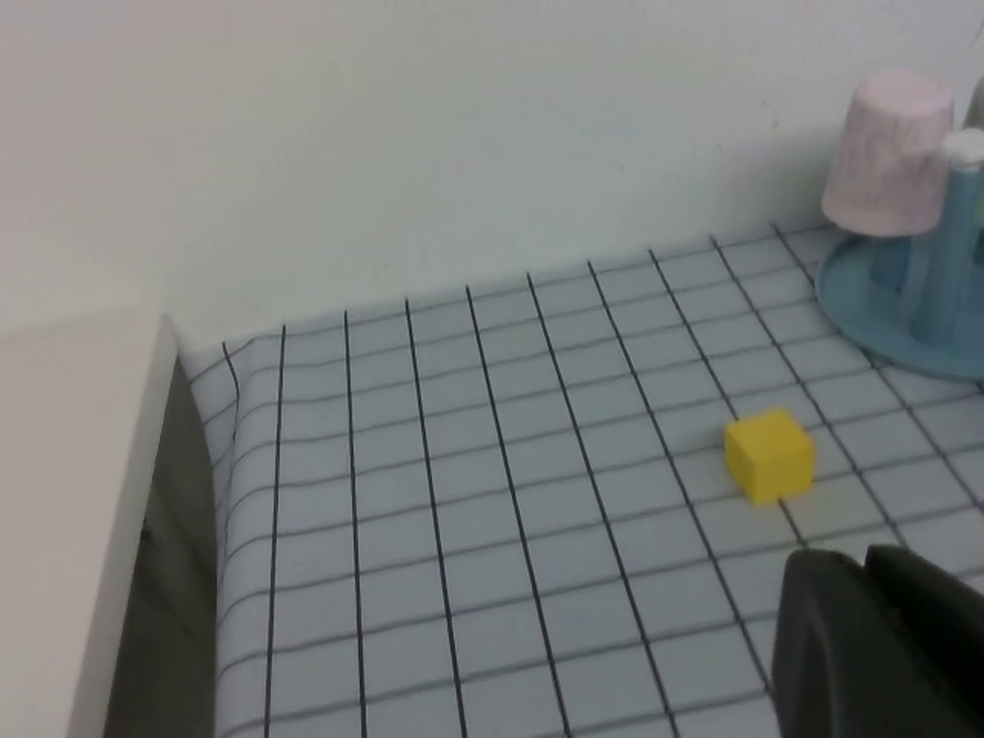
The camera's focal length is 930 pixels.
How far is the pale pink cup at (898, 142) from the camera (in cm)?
56.5
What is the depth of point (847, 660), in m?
0.087
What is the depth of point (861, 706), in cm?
7.9
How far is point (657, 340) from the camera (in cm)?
66.1
